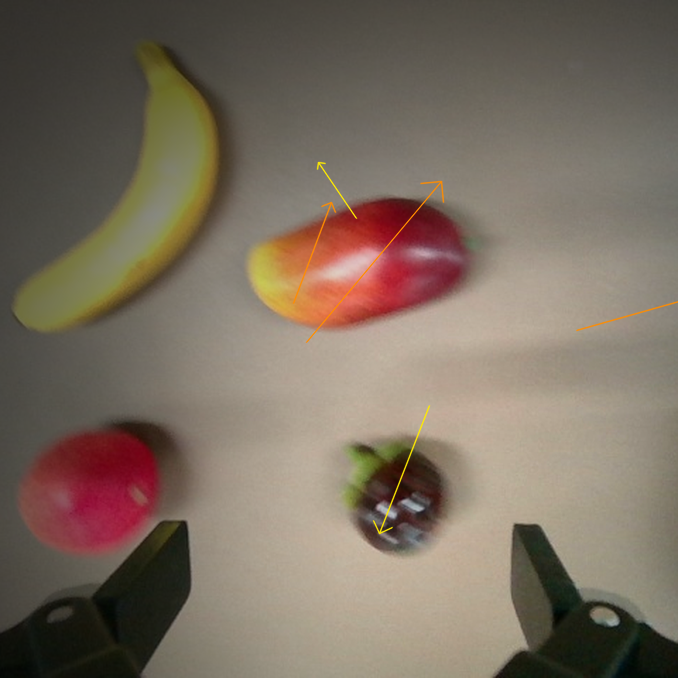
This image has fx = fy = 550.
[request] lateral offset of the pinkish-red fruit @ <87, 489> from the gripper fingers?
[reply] 16.5 cm to the left.
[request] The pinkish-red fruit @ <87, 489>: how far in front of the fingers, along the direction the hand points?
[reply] 15.3 cm.
